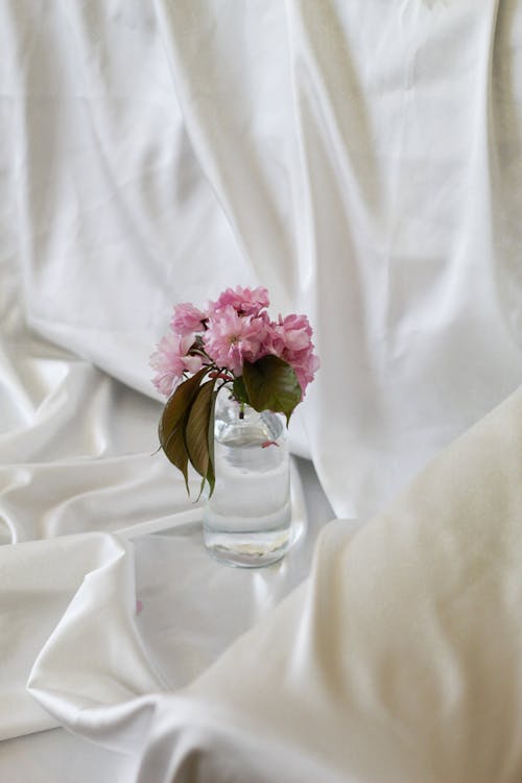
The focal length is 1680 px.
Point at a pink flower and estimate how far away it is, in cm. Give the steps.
Position in the image: (293, 346)
Edges: (280, 315), (310, 381)
Apparent size = √((310 - 280)² + (381 - 315)²) = 72 px
Real size ≈ 5.5 cm
Depth = focal length · real size / apparent size = 1680 · 5.5 / 72 = 128.3 cm
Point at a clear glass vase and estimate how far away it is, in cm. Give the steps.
Position in the image: (247, 487)
Edges: (247, 405), (250, 566)
Apparent size = √((250 - 247)² + (566 - 405)²) = 161 px
Real size ≈ 12.9 cm
Depth = focal length · real size / apparent size = 1680 · 12.9 / 161 = 134.6 cm
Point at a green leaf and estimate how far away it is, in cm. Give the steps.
Position in the image: (179, 423)
Edges: (187, 491), (199, 370)
Apparent size = √((199 - 187)² + (491 - 370)²) = 122 px
Real size ≈ 9.3 cm
Depth = focal length · real size / apparent size = 1680 · 9.3 / 122 = 128.1 cm
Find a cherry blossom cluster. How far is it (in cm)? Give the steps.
Position in the image: (232, 340)
Edges: (157, 347), (311, 332)
Apparent size = √((311 - 157)² + (347 - 332)²) = 155 px
Real size ≈ 11.7 cm
Depth = focal length · real size / apparent size = 1680 · 11.7 / 155 = 126.8 cm
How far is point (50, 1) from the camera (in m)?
1.62
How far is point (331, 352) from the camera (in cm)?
149.1
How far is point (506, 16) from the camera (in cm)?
142.8
